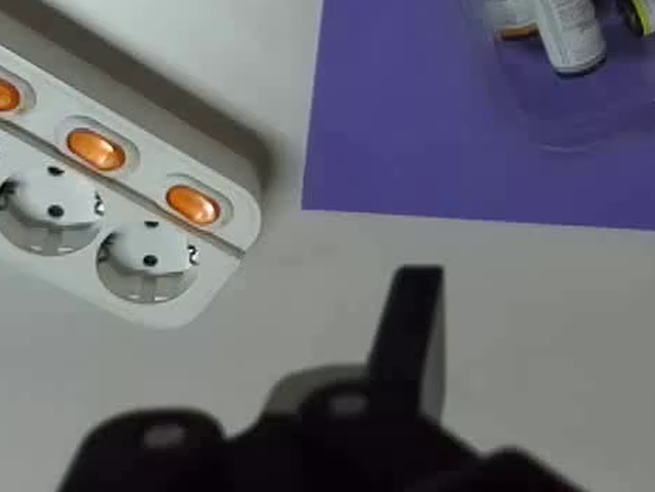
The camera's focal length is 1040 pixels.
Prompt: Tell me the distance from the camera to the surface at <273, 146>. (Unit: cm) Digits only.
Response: 45.6

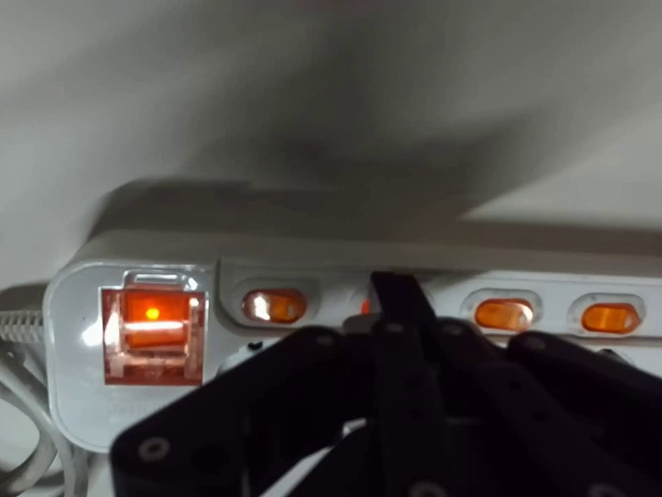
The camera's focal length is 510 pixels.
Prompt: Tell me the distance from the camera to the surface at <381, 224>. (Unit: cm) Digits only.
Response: 20.7

